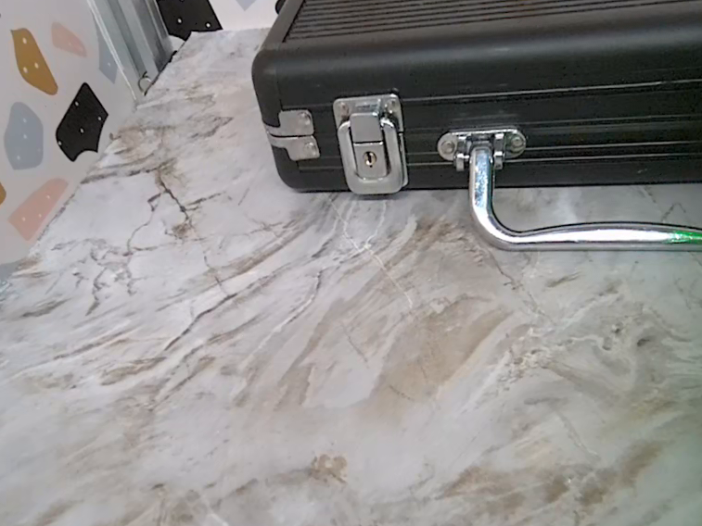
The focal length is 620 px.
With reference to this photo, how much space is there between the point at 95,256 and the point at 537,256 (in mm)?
212

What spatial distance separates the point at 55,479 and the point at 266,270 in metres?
0.12

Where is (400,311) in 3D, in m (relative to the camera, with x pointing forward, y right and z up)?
(0.248, 0.020, -0.020)

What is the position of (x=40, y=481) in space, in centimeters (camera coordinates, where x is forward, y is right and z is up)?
(22.1, -11.4, -7.6)

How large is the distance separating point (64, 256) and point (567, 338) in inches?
9.64

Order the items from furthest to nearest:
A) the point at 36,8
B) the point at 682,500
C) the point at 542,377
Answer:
1. the point at 36,8
2. the point at 542,377
3. the point at 682,500

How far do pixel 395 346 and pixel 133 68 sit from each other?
0.34 m

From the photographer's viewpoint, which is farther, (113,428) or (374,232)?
(374,232)

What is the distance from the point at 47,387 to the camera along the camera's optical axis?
256 millimetres

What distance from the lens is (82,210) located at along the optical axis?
13.67 inches

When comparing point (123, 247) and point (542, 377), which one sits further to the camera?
point (123, 247)

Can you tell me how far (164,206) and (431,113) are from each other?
15.1 centimetres

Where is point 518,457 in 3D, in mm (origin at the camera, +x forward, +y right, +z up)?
(192, 53, -59)

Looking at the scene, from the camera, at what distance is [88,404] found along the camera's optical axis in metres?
0.24

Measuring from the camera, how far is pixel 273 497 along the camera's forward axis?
0.20 meters

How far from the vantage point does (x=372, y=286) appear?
0.856 feet

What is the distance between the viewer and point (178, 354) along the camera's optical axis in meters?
0.26

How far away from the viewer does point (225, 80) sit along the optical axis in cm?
42.7

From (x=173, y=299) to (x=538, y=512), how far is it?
0.18m

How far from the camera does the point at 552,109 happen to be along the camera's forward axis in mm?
253

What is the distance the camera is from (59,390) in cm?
25.3

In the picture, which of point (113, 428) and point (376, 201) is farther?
point (376, 201)

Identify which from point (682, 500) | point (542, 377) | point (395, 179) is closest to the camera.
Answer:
point (682, 500)
